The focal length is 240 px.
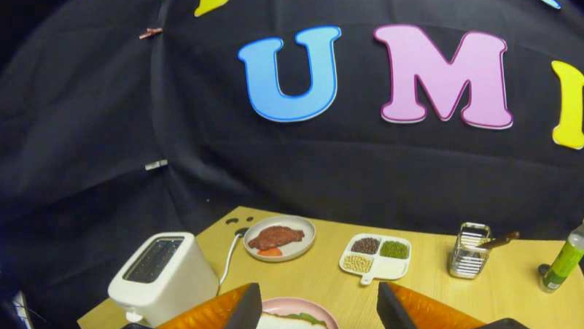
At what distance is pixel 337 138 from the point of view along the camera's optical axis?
62.7 cm

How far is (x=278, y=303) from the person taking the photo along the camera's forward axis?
0.362 metres

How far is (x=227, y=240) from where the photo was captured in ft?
2.144

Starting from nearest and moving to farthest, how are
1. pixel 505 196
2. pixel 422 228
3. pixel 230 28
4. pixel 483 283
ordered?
pixel 483 283
pixel 505 196
pixel 422 228
pixel 230 28

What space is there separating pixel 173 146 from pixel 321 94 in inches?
27.29

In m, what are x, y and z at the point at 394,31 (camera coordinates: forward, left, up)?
(0.457, -0.228, 0.383)

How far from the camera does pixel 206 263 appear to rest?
417mm

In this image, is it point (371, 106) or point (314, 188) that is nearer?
point (371, 106)

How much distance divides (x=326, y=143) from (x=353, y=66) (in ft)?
0.822

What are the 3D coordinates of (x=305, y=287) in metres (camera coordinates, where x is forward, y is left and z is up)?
(0.428, -0.021, -0.287)

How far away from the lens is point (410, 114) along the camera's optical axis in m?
0.511

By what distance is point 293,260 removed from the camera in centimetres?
52.2

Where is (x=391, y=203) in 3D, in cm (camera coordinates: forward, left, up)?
(60.9, -27.2, -12.0)

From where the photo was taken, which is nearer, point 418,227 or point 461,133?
point 461,133

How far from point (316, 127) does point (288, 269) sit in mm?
425

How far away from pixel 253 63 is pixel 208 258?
649 mm

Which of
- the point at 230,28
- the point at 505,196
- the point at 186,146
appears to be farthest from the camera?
the point at 186,146

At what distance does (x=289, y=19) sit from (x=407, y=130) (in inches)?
19.41

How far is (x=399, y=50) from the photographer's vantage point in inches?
18.56

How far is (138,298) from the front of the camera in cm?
23.1

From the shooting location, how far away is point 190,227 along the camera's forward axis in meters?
0.990

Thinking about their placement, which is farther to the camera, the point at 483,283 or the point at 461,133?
the point at 461,133

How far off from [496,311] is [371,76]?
0.651 meters
